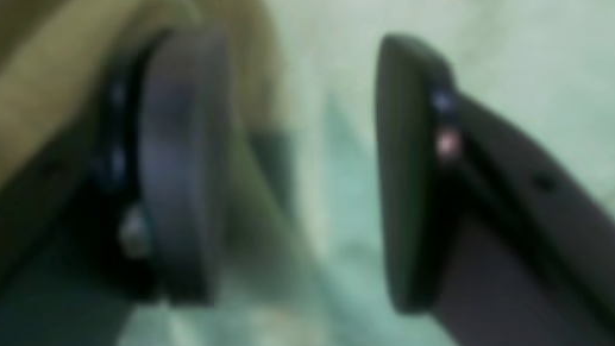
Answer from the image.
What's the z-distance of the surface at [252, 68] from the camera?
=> around 6.9 in
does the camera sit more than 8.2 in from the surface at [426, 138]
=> no
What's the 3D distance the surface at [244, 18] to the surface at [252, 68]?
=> around 0.5 in
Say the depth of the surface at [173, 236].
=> around 3.6 in
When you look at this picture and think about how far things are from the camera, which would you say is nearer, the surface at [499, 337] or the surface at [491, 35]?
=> the surface at [499, 337]
